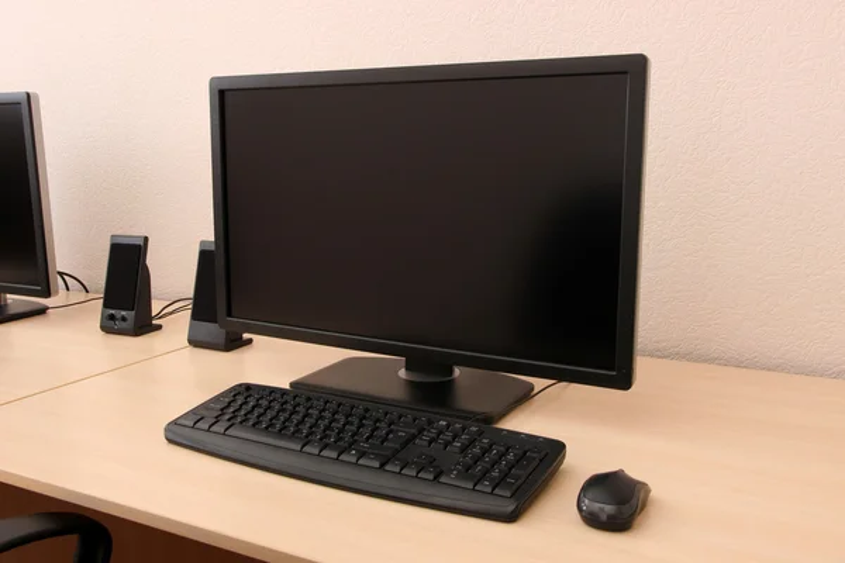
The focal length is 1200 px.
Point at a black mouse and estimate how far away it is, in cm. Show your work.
Pixel: (611, 500)
Edges: (578, 510), (649, 490)
Size in pixels = √((649 - 578)² + (510 - 490)²) = 74 px
Real size ≈ 7.1 cm
Distance from the camera = focal length · real size / size in pixels = 1200 · 7.1 / 74 = 115.1 cm
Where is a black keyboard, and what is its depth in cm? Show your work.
Pixel: (373, 449)
Edges: (168, 424), (548, 477)
Size in pixels = √((548 - 168)² + (477 - 424)²) = 384 px
Real size ≈ 40.6 cm
Distance from the camera = focal length · real size / size in pixels = 1200 · 40.6 / 384 = 126.9 cm
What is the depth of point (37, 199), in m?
1.888
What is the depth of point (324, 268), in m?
1.500
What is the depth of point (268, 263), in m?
1.542
